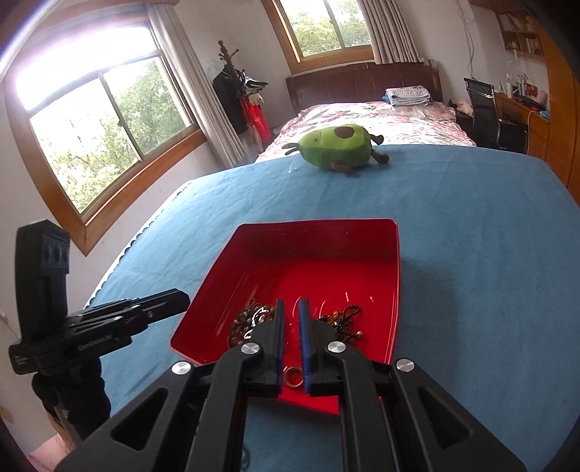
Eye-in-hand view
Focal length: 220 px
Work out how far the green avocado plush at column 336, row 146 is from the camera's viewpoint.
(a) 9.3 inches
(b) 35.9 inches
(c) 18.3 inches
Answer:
c
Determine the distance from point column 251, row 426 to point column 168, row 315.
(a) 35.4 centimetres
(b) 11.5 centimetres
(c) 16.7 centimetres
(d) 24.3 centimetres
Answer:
c
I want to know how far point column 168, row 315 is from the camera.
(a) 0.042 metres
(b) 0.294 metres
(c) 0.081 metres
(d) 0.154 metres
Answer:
d
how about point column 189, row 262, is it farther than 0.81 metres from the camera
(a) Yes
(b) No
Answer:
b
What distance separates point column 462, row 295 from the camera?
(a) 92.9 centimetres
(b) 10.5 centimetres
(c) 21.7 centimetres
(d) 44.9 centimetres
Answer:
c
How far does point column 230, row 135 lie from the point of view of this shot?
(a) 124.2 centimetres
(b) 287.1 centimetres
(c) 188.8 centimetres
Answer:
c
